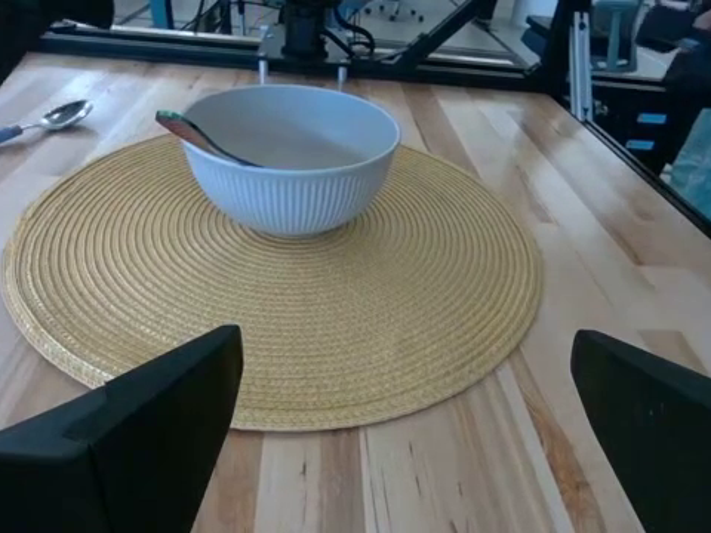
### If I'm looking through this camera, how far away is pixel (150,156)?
45.5 cm

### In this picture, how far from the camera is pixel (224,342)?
9.7 cm

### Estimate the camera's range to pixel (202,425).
8.7 cm

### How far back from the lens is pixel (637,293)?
35.1 cm

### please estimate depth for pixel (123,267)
32.4 cm

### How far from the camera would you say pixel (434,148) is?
53.1 cm

